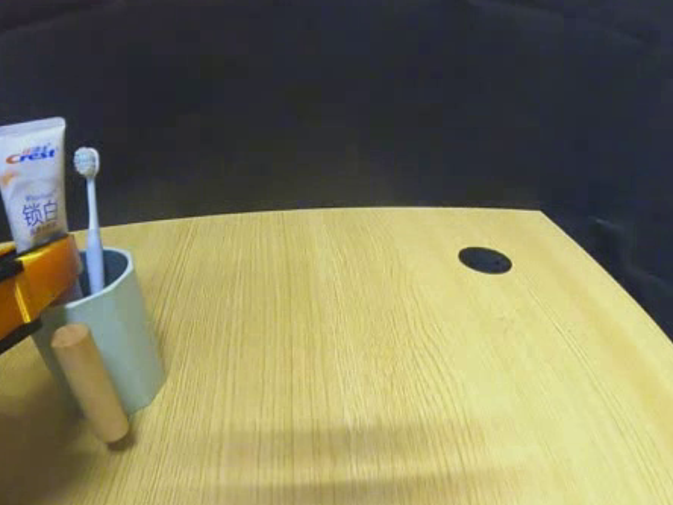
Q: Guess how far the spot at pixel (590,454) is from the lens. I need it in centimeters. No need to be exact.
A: approximately 26 cm
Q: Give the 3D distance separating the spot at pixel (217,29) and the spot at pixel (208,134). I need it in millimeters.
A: approximately 127 mm
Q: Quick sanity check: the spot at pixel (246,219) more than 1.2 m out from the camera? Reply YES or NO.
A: NO
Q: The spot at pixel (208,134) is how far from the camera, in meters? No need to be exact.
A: approximately 0.48 m
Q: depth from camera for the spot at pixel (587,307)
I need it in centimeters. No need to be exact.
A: approximately 40 cm
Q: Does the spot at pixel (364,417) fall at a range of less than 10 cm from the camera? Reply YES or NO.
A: NO
